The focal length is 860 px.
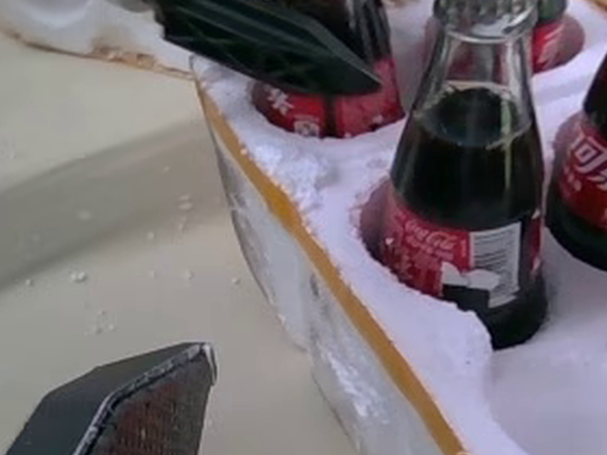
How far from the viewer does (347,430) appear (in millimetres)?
320

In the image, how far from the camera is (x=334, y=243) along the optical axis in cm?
27.8

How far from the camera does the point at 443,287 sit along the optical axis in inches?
10.63

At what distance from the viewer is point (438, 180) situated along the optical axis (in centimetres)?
25.4

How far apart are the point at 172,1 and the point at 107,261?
15.5 cm

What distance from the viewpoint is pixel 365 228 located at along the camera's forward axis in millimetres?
287

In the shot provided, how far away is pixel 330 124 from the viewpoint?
0.320 meters

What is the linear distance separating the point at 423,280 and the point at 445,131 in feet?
0.166

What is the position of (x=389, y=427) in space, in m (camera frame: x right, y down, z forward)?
(0.028, 0.066, 0.277)

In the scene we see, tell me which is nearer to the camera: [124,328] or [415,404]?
[415,404]

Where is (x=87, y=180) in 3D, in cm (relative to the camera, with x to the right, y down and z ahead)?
(-11.2, -2.3, 46.7)

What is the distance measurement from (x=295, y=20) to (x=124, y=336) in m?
0.162

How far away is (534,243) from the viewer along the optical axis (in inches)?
10.58

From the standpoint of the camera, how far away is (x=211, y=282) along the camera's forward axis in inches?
15.95

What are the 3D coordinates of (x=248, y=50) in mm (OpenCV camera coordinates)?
(-18, -61, 309)

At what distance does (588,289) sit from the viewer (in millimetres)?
295

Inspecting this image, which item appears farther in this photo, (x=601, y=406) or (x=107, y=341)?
(x=107, y=341)

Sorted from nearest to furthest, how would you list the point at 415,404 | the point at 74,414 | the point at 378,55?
the point at 74,414 → the point at 415,404 → the point at 378,55

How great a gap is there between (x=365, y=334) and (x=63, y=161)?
27.0 cm

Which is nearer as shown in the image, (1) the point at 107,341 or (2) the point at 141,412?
(2) the point at 141,412

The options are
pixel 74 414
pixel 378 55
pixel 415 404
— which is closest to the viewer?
pixel 74 414

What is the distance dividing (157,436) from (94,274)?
1.119 ft

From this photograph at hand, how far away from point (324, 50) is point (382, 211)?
0.059m
